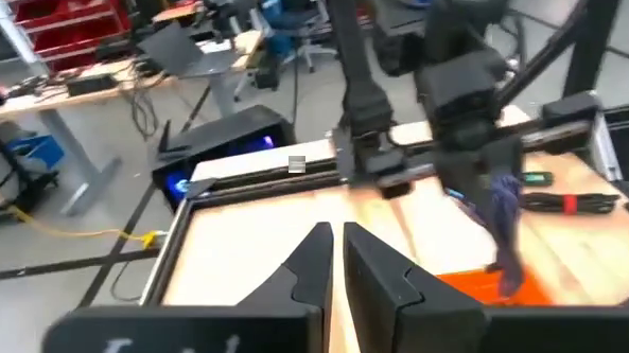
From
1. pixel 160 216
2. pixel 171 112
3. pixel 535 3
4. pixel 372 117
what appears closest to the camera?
pixel 372 117

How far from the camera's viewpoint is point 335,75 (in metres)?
3.49

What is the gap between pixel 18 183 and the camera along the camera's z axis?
93.51 inches

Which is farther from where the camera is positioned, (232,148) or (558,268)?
(232,148)

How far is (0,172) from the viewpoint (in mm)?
2258

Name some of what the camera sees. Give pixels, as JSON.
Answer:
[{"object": "table", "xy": [336, 252]}]

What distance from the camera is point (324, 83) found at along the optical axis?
3388 mm

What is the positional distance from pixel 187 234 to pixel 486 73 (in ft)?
1.84

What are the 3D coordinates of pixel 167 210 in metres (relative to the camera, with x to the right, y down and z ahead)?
(-0.954, 0.220, 2.192)

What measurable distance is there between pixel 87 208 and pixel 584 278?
2.74m

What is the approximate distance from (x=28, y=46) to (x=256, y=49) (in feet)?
12.68

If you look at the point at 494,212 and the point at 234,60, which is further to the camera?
the point at 234,60

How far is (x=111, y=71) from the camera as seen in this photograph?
1.89 meters

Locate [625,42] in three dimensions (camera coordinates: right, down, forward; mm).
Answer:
(2488, -1070, 2788)

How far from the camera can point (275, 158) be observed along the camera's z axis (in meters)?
0.79

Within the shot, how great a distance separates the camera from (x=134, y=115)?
1897mm

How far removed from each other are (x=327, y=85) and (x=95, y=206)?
220.1 centimetres

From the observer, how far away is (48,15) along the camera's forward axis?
387.2 cm
